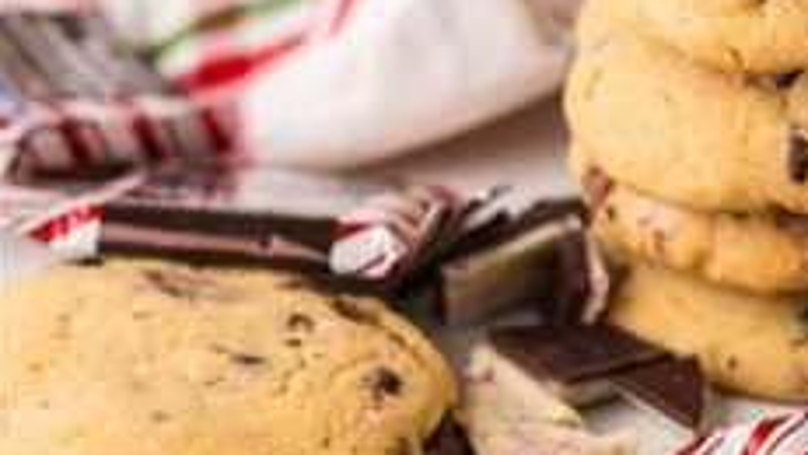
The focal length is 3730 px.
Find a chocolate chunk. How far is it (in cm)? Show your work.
Position in the image: (529, 264)
Edges: (438, 306), (610, 187)
Size in the image = sqrt((610 - 438)**2 + (306 - 187)**2) = 209 px
True size ~ 3.0 cm
Depth = focal length * true size / size in the image = 3730 * 3.0 / 209 = 53.5 cm
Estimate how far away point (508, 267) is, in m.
0.532
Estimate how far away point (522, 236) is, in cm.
53.5
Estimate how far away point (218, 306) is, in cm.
50.7
